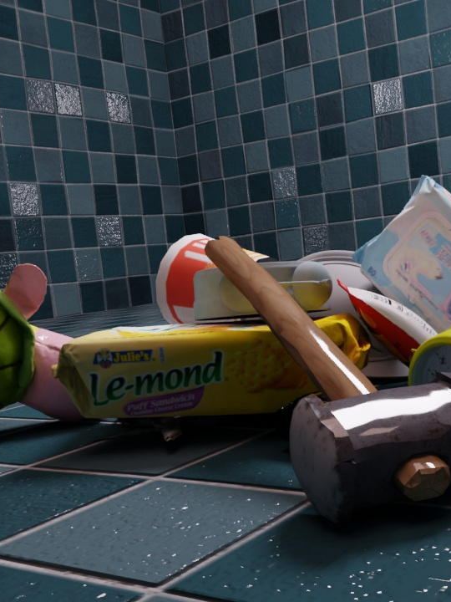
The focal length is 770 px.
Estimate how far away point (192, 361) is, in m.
0.585
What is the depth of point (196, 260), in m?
0.877
